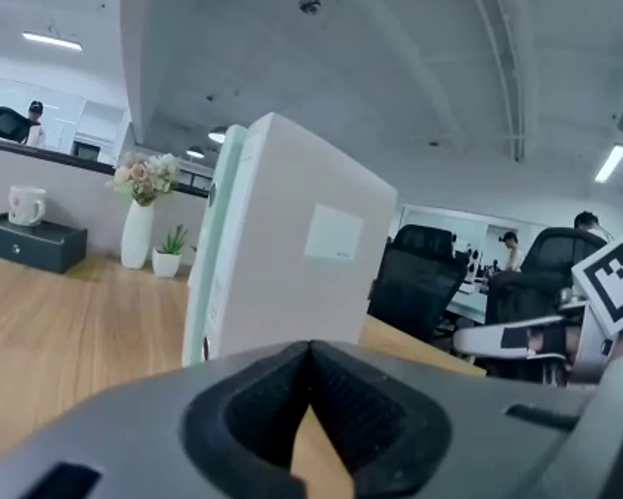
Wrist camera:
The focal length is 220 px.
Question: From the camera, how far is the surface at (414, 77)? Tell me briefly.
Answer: It's about 268.1 centimeters away.

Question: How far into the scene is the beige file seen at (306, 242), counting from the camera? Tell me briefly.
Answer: 22.4 centimeters.

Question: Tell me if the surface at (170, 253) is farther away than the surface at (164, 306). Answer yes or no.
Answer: yes

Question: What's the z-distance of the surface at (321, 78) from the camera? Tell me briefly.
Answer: It's about 318.0 centimeters away.

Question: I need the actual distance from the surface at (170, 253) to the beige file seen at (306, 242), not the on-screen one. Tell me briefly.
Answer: 49.4 centimeters or so.

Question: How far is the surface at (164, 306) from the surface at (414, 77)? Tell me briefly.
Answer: Roughly 404.8 centimeters.

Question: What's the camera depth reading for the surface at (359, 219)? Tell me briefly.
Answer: Around 27.2 centimeters.

